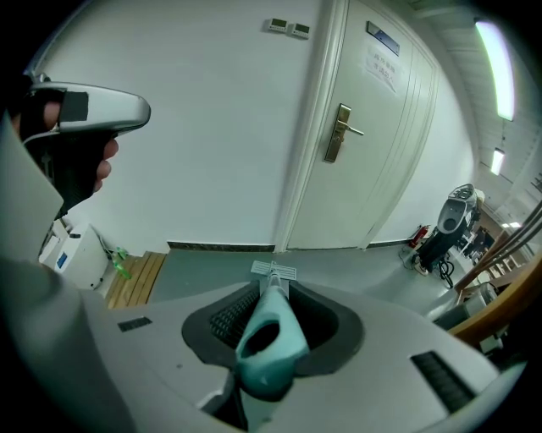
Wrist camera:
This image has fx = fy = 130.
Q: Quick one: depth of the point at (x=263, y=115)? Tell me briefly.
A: Depth: 56.9 centimeters.
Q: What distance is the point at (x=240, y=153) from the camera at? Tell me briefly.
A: That's 67.6 centimeters.
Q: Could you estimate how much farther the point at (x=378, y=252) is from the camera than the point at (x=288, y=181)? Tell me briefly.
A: Roughly 61.4 centimeters farther from the camera.
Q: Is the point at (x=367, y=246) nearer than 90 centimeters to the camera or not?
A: No.
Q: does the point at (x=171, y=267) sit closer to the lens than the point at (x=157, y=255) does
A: Yes.
